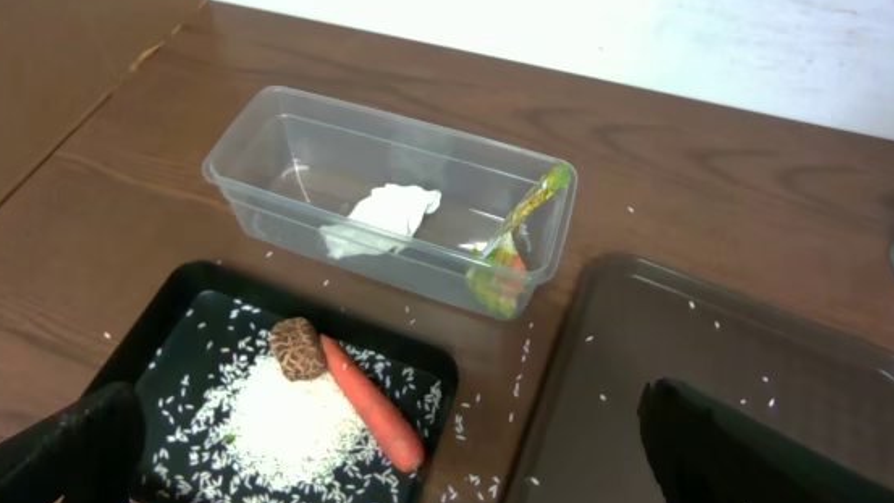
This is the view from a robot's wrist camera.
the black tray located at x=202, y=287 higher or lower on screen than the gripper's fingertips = Higher
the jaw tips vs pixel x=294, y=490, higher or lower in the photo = Higher
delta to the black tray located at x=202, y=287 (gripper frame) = Left 18.1 centimetres; down 19.9 centimetres; forward 34.4 centimetres
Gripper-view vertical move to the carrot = Down
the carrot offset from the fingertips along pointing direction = 21.6 centimetres
